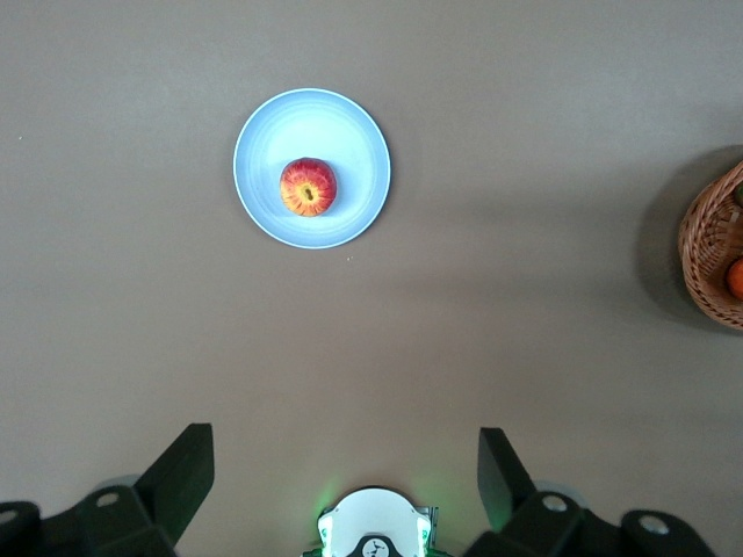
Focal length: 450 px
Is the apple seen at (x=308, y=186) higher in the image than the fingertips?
yes
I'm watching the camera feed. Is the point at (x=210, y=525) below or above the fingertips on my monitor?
below
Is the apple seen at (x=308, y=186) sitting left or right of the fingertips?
left
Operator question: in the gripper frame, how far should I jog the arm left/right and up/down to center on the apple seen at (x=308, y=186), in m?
left: 0.070, then up: 0.145
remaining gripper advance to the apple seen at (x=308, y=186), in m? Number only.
0.387
